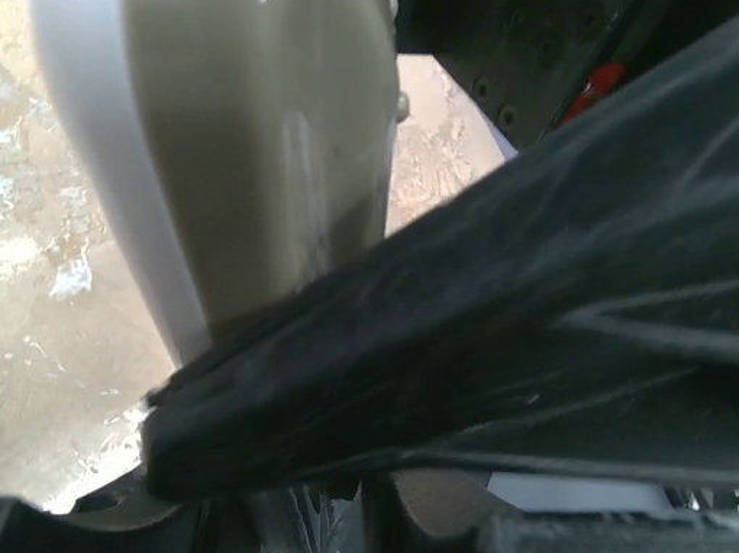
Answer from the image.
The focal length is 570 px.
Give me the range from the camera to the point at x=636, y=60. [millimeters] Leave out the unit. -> 106
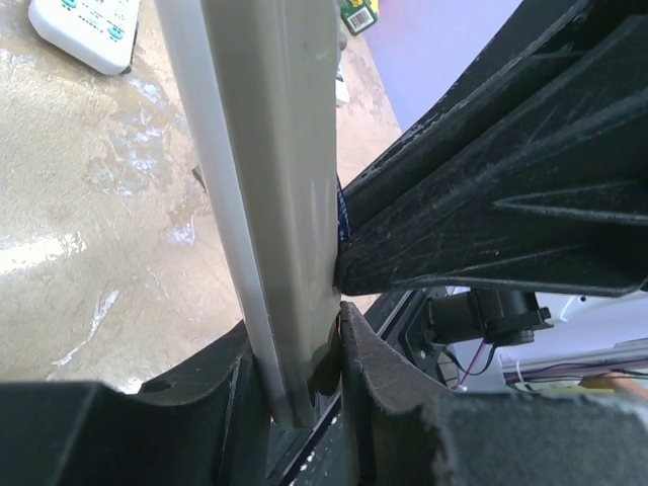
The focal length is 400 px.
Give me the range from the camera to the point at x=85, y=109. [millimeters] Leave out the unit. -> 222
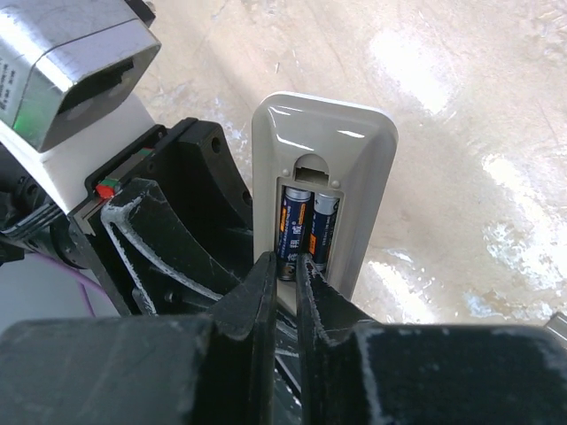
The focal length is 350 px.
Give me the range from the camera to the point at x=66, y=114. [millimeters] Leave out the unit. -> 103
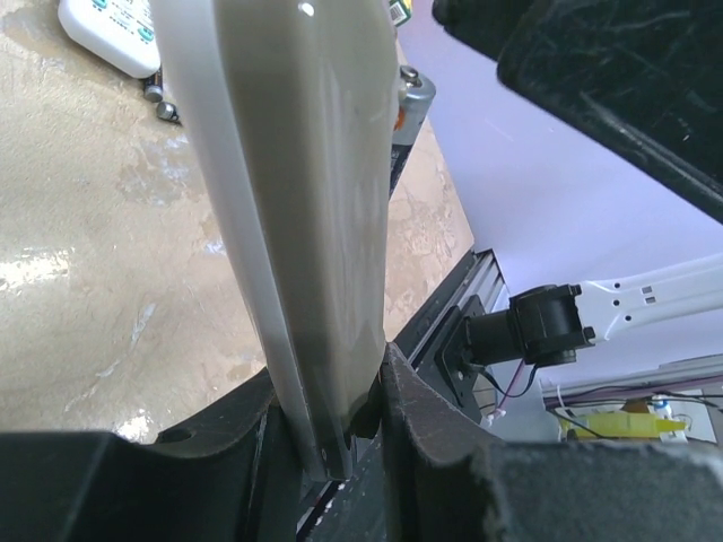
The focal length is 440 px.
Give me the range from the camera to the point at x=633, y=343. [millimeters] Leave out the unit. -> 761
